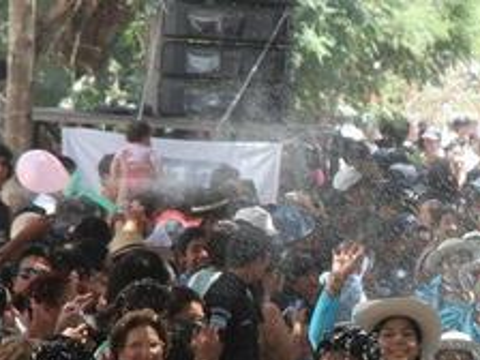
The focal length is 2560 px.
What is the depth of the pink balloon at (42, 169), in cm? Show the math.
Opposite edges: (14, 173), (69, 173)
True span ≈ 35.3 cm
Apparent span = 69 - 14 = 55 px
Depth = focal length × true span / apparent span = 2560 × 35.3 / 55 = 1643.1 cm
